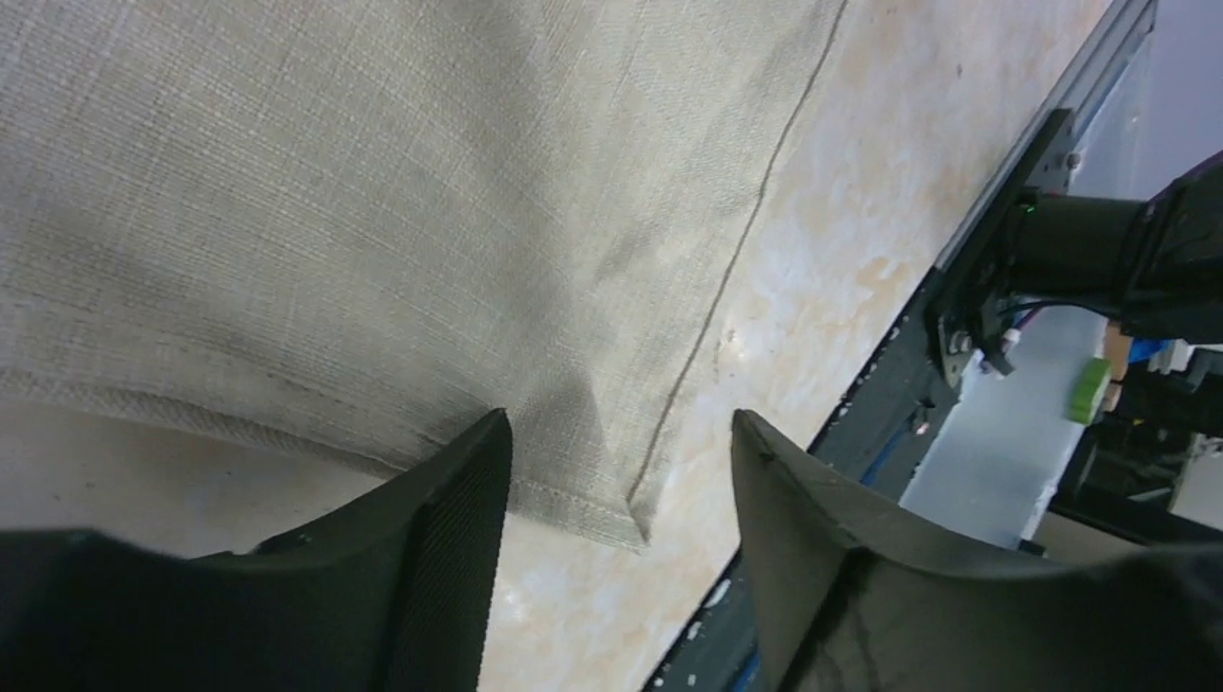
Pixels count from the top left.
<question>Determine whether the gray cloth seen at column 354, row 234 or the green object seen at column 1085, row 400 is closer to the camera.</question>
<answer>the gray cloth</answer>
